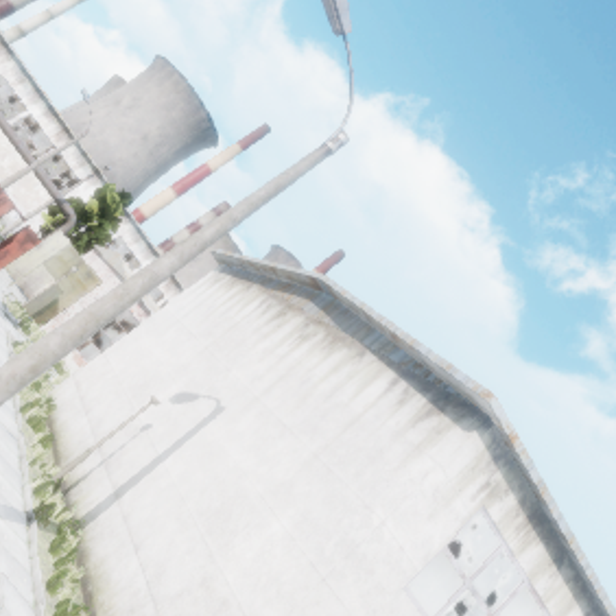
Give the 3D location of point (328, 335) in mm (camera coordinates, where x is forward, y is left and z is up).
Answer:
(18683, -574, -613)

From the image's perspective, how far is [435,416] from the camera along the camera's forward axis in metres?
14.0

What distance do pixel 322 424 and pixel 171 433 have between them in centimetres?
508

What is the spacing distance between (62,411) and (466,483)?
1535cm

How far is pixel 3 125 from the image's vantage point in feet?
147

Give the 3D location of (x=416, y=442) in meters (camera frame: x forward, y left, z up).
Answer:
(13.69, -2.08, -2.46)

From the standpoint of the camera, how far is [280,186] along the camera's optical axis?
482 inches

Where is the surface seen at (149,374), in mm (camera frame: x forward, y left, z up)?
(22726, 4944, -1941)

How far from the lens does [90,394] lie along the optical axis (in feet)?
78.6

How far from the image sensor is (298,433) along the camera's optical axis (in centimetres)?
1597

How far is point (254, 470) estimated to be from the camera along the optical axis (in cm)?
1576

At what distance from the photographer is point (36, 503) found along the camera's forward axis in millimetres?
16888

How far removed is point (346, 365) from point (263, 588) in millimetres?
5641

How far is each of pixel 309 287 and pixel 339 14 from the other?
10.7 meters

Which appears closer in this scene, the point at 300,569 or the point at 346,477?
the point at 300,569

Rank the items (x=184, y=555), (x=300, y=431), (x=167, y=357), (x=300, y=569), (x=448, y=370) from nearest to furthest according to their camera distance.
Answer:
(x=300, y=569), (x=448, y=370), (x=184, y=555), (x=300, y=431), (x=167, y=357)

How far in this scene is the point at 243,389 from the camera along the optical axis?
18.8 metres

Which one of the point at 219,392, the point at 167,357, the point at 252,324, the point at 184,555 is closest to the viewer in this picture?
the point at 184,555

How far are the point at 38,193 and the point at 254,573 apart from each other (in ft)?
192

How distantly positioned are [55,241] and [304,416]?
105ft

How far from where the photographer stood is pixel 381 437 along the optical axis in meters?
14.3

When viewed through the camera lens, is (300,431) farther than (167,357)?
No

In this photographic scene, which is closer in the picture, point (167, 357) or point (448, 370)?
point (448, 370)
